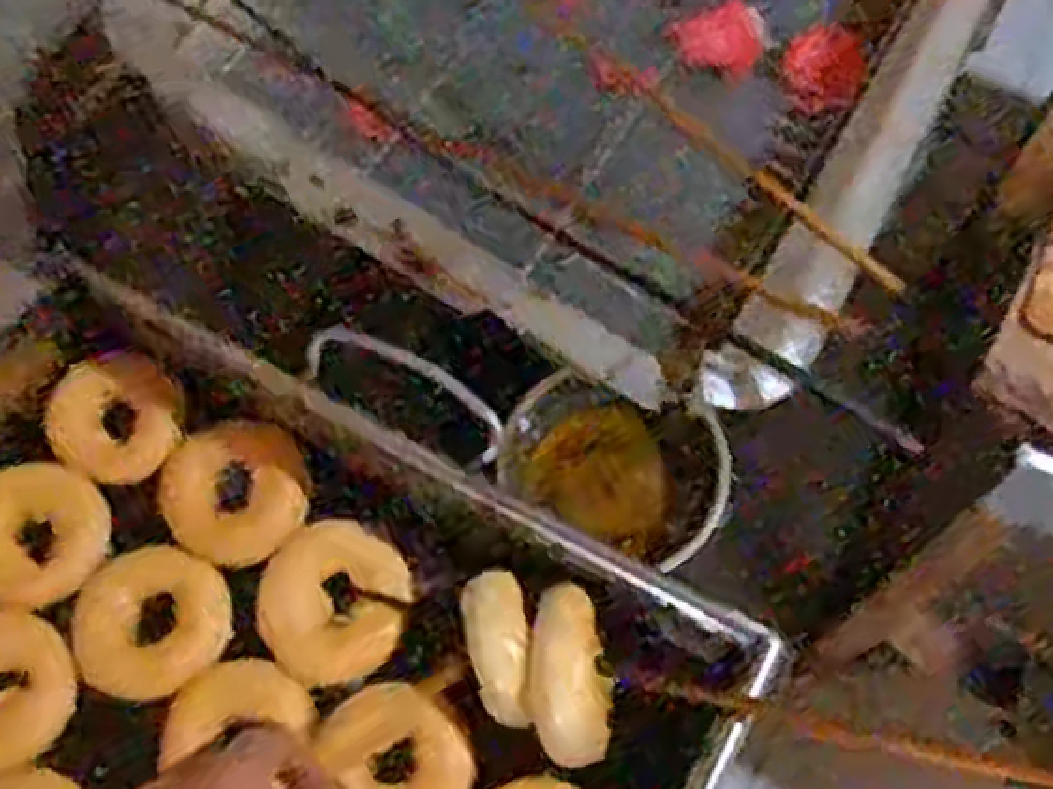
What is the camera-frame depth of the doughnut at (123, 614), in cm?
75.5
